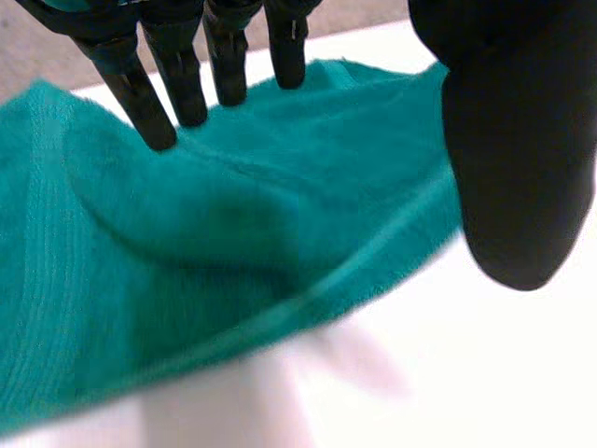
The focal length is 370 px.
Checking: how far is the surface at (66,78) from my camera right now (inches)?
21.7

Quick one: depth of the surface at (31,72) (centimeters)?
52.7

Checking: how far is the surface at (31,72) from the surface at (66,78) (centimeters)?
4.3

